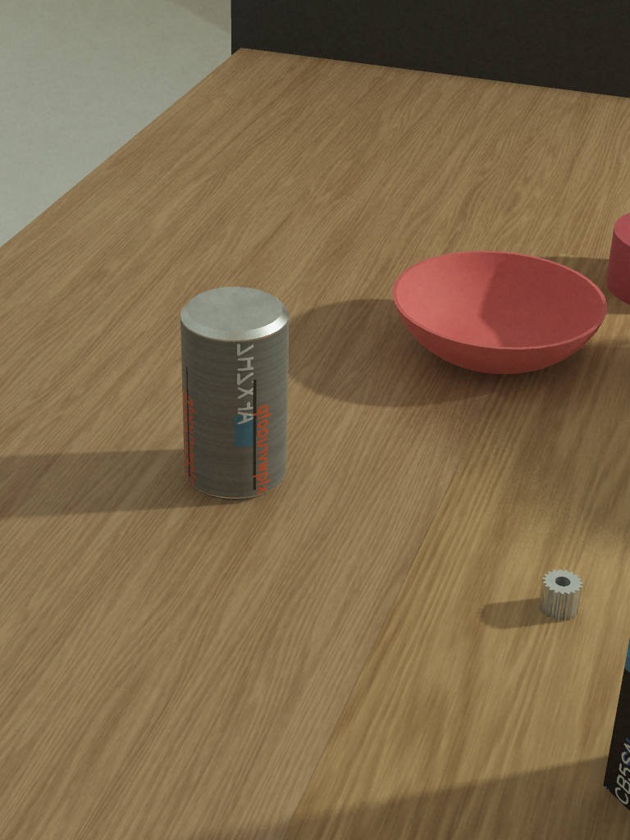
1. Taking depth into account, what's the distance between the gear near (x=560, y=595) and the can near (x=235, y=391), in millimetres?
227mm.
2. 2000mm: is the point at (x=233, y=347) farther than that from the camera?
No.
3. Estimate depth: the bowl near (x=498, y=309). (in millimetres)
1142mm.
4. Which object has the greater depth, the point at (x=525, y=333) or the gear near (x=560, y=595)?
The point at (x=525, y=333).
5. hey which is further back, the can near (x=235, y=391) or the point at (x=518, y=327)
The point at (x=518, y=327).
